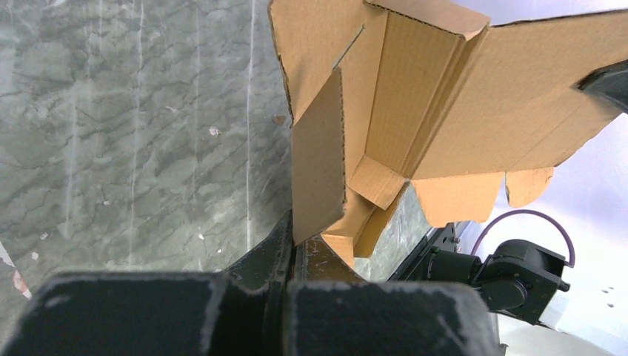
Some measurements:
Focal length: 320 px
closer to viewer the spot at pixel 386,237 vs the spot at pixel 145,134 = The spot at pixel 145,134
the spot at pixel 527,59 camera depth = 0.159 meters
the spot at pixel 145,134 distance from the spot at pixel 48,146 = 0.044 meters
dist the spot at pixel 69,48 to the spot at pixel 167,30 = 0.053 meters
the spot at pixel 167,30 depth estimate = 0.187 meters
